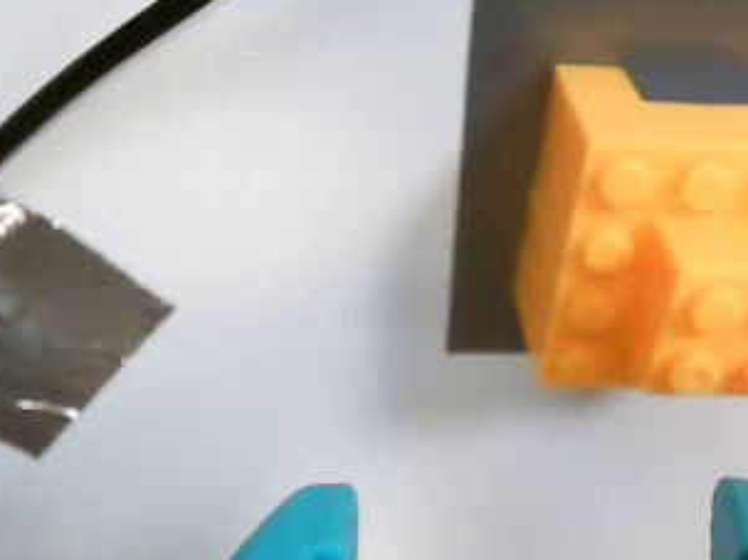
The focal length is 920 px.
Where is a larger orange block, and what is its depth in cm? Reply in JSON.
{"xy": [697, 233], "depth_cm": 8.5}
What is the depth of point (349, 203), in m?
0.11
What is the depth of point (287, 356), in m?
0.12
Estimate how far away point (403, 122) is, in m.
0.10
